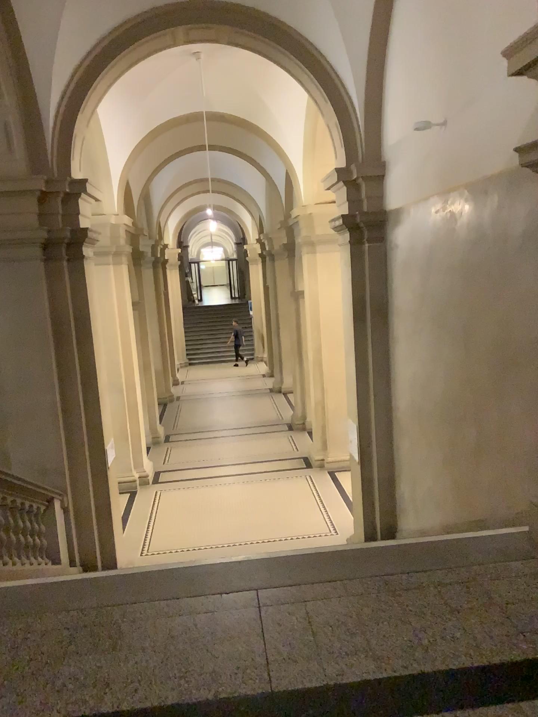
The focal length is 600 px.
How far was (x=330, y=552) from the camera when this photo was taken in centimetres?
305

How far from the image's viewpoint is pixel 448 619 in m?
2.45

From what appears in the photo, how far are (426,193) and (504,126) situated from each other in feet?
3.63

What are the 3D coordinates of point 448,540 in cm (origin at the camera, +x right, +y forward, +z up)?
(92, 309, -95)

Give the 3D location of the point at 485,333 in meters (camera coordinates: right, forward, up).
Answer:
(1.48, 4.11, 0.16)

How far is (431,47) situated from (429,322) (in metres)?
2.07

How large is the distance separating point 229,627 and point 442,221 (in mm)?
3403

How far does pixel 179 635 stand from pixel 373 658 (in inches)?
31.1

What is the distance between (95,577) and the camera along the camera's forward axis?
9.71 feet

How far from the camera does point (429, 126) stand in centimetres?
449

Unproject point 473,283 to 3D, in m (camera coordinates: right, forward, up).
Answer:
(1.43, 4.21, 0.52)

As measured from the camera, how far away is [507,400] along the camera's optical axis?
3.98 meters

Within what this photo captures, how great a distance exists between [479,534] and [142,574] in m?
1.76

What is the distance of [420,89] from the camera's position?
178 inches

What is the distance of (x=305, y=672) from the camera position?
2197 millimetres

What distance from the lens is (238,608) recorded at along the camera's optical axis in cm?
264

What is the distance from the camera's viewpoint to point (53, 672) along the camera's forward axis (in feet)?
7.52
